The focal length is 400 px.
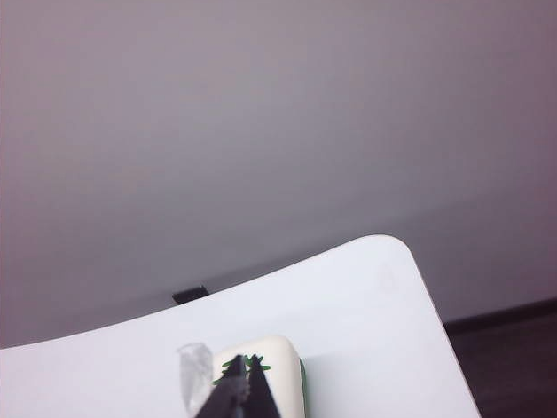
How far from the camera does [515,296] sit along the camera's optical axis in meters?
1.076

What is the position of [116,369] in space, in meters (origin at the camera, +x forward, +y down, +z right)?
(0.492, 0.193, -0.195)

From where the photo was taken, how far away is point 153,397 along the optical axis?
43.9 cm

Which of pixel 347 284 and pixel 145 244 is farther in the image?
pixel 145 244

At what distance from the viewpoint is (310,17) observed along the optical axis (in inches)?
25.67

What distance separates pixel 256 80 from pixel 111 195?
0.390m

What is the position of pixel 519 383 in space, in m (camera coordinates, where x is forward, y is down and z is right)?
(1.006, 0.437, 0.603)

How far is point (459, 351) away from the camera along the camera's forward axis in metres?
1.132

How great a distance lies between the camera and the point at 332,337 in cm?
41.7

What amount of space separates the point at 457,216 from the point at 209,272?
1.933 feet

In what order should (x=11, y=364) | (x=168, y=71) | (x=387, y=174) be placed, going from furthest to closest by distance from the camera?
(x=387, y=174) → (x=168, y=71) → (x=11, y=364)

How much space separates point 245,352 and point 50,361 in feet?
1.131

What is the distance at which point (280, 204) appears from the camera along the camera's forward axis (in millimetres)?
869

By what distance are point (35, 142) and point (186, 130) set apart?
0.285 m

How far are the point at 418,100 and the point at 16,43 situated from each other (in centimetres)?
68.9

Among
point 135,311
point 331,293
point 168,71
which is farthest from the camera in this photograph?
point 135,311

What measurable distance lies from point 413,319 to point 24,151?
0.755 m

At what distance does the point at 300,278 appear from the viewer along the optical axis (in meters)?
0.505

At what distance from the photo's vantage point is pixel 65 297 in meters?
1.022

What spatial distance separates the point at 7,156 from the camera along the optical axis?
2.563 ft

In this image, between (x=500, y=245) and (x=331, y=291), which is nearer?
(x=331, y=291)

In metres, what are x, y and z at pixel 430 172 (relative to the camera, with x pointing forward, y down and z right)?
(0.827, -0.075, 0.313)

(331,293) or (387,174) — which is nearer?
(331,293)
